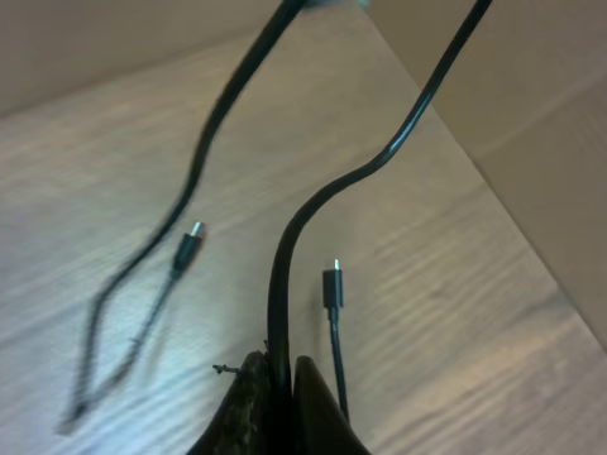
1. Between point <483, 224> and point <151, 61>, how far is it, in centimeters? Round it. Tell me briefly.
Estimated: 35 cm.
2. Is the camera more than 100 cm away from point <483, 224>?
no
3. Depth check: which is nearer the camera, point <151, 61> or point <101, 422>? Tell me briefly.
I'd say point <101, 422>.
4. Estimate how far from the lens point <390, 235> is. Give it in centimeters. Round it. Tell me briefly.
Estimated at 37 cm.
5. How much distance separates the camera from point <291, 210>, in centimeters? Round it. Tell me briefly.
Approximately 36 cm.
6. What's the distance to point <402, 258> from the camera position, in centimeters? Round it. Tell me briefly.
37 cm or so.
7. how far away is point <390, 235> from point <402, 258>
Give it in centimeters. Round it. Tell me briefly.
Roughly 2 cm.
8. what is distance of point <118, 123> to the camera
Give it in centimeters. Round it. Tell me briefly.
Estimated at 35 cm.
